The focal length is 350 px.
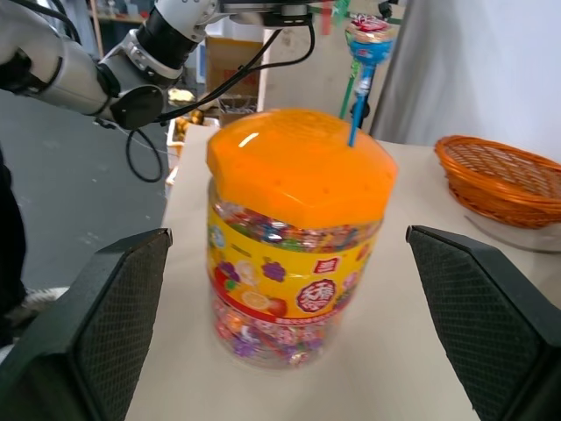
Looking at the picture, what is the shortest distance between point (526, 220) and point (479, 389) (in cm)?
54.7

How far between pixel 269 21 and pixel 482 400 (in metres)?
0.321

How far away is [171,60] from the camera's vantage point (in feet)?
1.125

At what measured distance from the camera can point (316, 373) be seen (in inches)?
11.20

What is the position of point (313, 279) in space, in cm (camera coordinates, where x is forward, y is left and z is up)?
(21.6, -2.4, -4.3)

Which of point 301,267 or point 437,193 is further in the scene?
point 437,193

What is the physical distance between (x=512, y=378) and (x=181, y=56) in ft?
1.203

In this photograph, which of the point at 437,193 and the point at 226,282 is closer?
the point at 226,282

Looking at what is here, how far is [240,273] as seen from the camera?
0.742 ft

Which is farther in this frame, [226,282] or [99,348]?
[226,282]

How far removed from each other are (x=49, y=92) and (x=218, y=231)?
21.0cm

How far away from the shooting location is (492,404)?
65 millimetres

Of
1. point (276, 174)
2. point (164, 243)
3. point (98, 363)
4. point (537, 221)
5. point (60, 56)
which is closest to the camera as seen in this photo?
point (98, 363)

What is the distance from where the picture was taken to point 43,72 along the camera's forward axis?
0.285 metres

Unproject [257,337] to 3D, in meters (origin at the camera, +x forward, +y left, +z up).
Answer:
(0.263, 0.014, -0.096)

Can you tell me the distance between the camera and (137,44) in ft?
1.093

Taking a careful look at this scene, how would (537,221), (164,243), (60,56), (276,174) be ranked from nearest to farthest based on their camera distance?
(164,243) < (276,174) < (60,56) < (537,221)

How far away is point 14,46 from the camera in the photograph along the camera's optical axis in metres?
0.262

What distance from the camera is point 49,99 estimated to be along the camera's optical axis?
12.05 inches

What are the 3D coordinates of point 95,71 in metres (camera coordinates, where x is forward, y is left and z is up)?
(0.324, 0.171, 0.132)

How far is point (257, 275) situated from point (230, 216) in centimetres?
4.2

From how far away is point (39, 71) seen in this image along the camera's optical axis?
28.2cm

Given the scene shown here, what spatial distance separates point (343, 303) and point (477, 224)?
1.182ft
